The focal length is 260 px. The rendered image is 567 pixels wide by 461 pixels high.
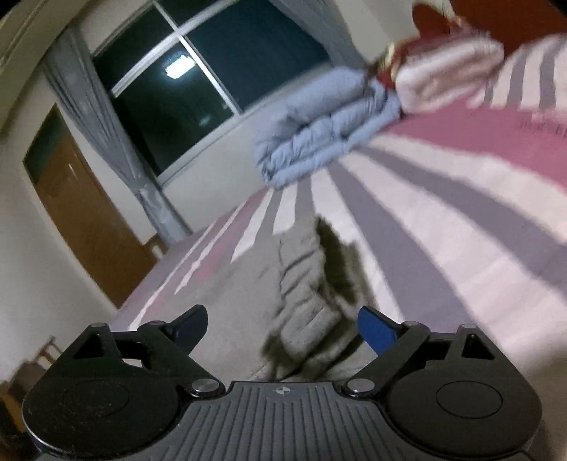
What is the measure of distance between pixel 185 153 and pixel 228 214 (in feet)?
2.808

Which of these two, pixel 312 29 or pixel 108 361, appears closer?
pixel 108 361

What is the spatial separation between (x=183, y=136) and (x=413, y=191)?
180.6cm

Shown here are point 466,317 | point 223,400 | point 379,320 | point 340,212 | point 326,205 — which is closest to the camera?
point 223,400

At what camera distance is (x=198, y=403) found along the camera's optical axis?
0.049 m

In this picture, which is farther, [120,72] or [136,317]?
[120,72]

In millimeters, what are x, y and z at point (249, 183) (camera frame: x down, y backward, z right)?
(-430, -1766, -228)

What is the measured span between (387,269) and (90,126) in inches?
86.76

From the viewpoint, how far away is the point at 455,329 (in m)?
0.139

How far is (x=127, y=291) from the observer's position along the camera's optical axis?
2.130 m

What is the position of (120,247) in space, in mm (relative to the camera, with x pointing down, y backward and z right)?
(9, -1953, -1381)

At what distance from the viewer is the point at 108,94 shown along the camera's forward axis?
154.0cm

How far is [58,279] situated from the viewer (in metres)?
1.815

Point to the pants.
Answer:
[301,294]

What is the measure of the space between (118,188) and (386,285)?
84.39 inches

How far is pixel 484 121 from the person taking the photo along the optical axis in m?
0.360

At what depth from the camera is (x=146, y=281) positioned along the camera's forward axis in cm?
108.1

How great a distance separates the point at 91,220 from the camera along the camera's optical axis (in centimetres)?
186.8
